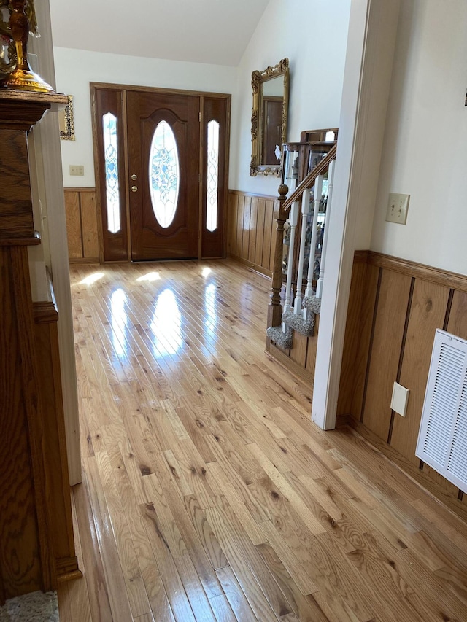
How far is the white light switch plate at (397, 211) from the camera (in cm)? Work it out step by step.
Endpoints: (399, 193), (394, 223)
Actual span ≈ 12.9 cm
Span in pixels = √((399 − 394)² + (223 − 193)²) = 30 px
Focal length ≈ 470 px
Depth = focal length × actual span / span in pixels = 470 × 12.9 / 30 = 202.1 cm
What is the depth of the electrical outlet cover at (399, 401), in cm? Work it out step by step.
Endpoints: (401, 385), (397, 413)
Actual span ≈ 12.5 cm
Span in pixels = √((401 − 397)² + (413 − 385)²) = 28 px
Depth = focal length × actual span / span in pixels = 470 × 12.5 / 28 = 209.8 cm
